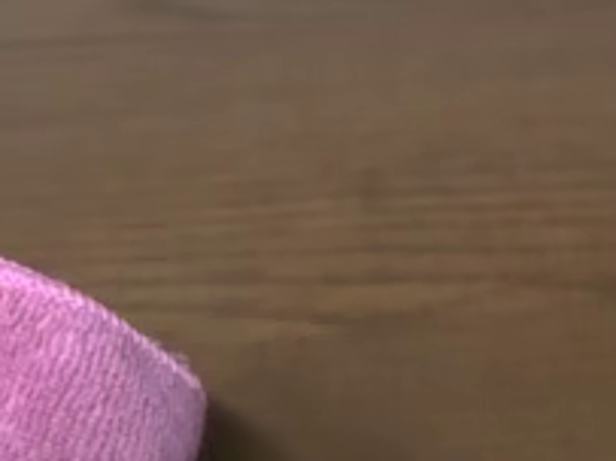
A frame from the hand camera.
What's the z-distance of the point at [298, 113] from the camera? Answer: 426 millimeters
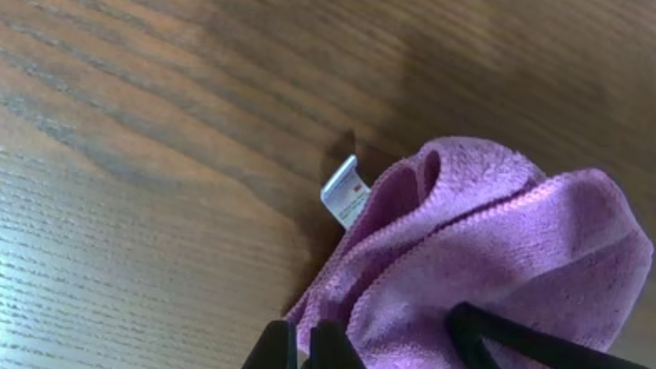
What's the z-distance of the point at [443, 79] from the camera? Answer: 260 millimeters
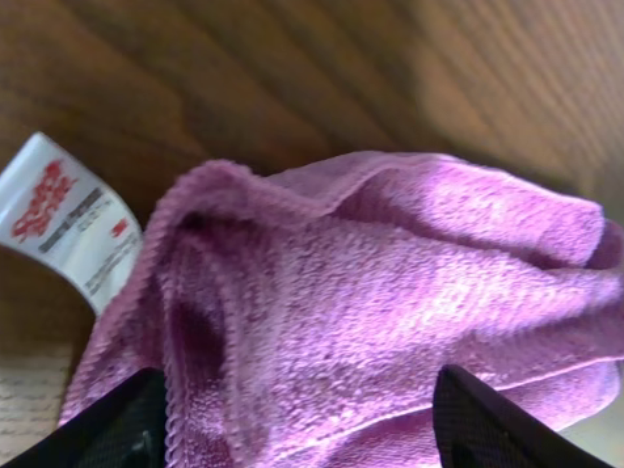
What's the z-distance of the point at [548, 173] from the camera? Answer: 205 millimeters
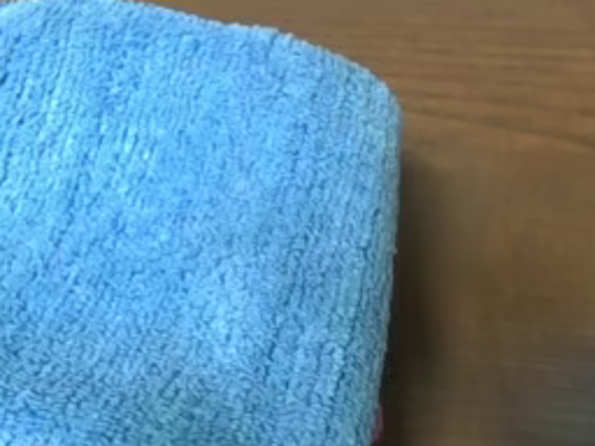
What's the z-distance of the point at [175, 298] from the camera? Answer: 171 millimeters
